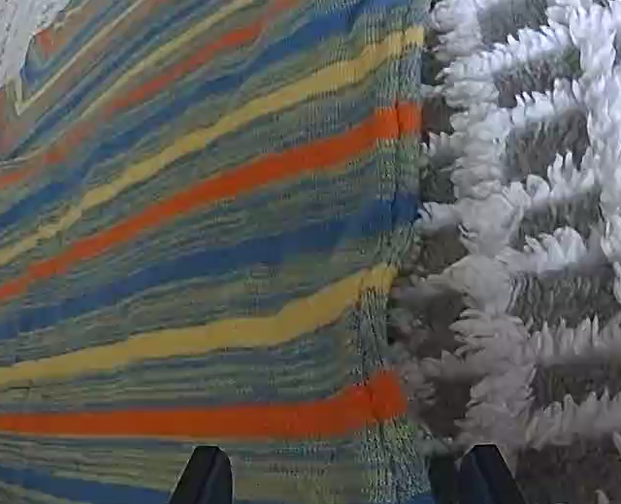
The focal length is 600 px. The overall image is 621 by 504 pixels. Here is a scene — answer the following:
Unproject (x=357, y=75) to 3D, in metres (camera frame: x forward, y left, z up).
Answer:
(0.175, -0.014, 0.054)

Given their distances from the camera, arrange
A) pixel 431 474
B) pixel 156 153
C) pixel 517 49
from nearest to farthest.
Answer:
pixel 431 474 → pixel 517 49 → pixel 156 153

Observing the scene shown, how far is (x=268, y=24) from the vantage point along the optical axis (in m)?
0.218

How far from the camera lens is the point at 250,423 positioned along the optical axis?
15.4 cm

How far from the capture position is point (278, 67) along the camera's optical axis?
0.203 meters

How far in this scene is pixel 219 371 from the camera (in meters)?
0.169

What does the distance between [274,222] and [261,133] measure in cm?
3.7

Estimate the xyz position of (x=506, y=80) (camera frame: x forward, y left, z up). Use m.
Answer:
(0.143, -0.049, 0.045)

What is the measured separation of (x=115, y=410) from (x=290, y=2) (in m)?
0.163

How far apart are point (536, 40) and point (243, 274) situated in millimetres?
106

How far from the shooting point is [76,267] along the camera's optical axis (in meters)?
0.256

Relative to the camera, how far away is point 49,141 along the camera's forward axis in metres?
0.345

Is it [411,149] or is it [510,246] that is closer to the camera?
[510,246]

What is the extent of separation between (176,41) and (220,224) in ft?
0.414

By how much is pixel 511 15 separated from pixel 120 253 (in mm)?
168

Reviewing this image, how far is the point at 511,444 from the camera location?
109 mm

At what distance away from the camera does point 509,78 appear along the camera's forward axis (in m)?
0.143

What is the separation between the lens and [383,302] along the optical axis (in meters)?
0.140

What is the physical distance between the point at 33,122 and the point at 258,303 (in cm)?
30.8

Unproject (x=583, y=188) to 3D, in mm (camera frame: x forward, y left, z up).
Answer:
(120, -59, 15)

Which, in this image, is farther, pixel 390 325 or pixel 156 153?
pixel 156 153

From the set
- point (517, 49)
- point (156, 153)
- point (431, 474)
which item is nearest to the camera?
point (431, 474)
